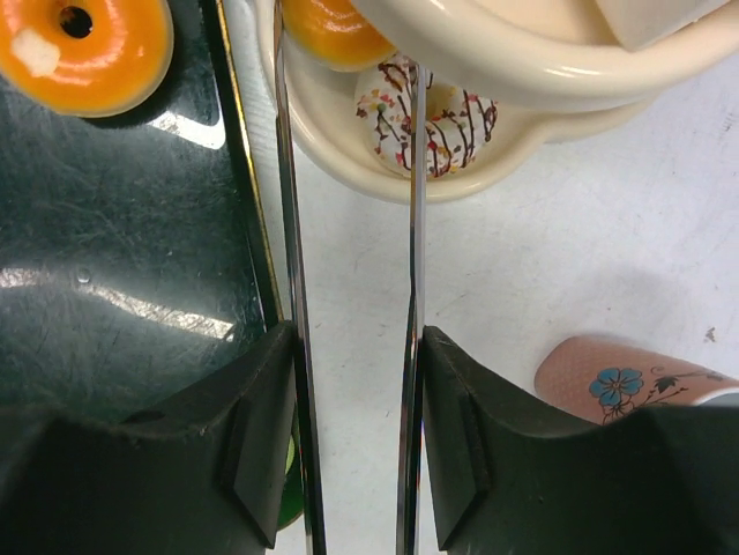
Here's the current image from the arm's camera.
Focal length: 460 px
deeper of the point at [387, 413] and the point at [21, 193]:
The point at [387, 413].
the point at [532, 348] depth:
0.288 m.
measured depth of the point at [343, 227]:
0.245 m.
the point at [281, 235] observed depth:
0.240 m.
